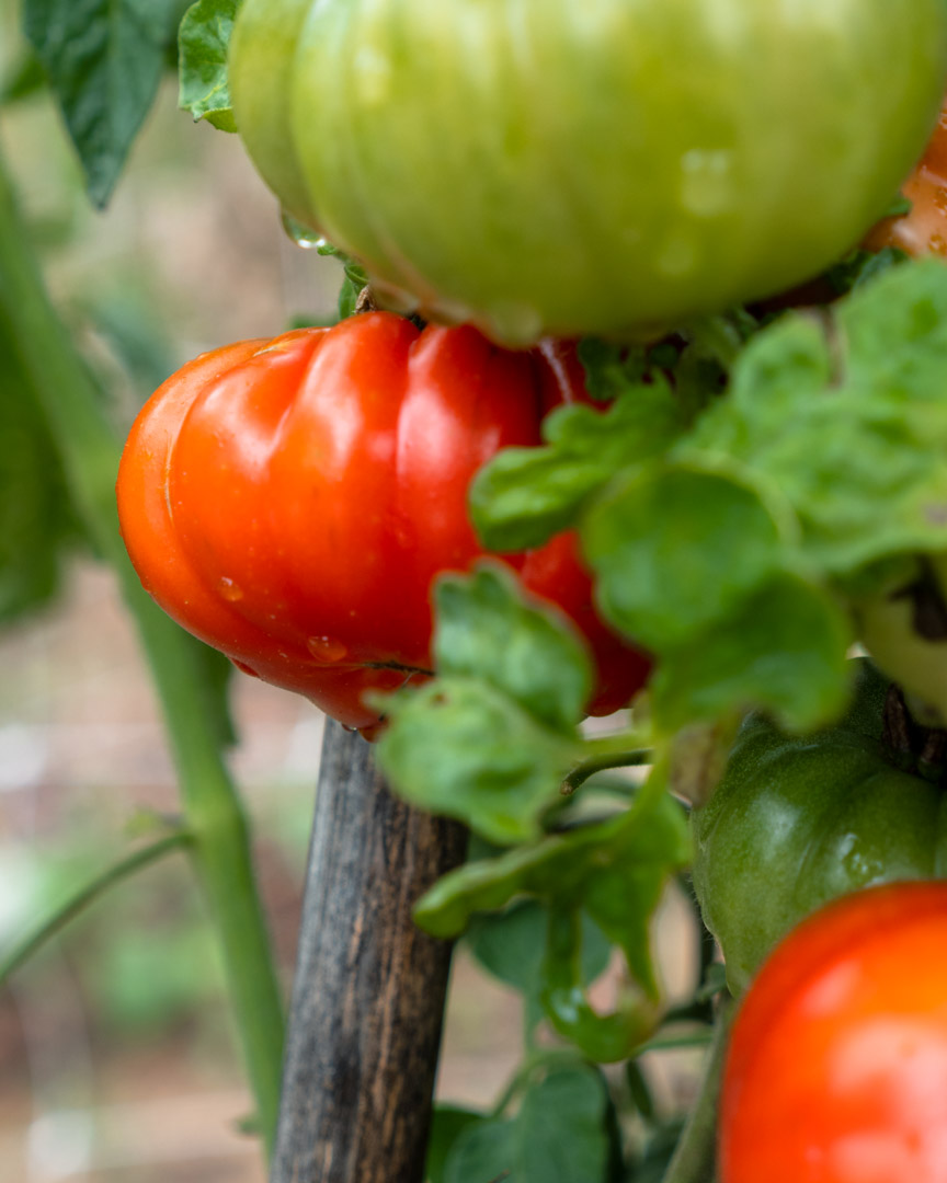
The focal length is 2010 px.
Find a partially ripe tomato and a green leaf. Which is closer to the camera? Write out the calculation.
Partially ripe tomato: pixel (341, 501), depth ~ 33.7 cm
Green leaf: pixel (490, 710), depth ~ 27.1 cm
Compare the depths: 27.1 < 33.7
Closer: green leaf
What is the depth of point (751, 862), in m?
0.369
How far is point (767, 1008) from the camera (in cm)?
30.7
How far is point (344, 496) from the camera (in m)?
0.337
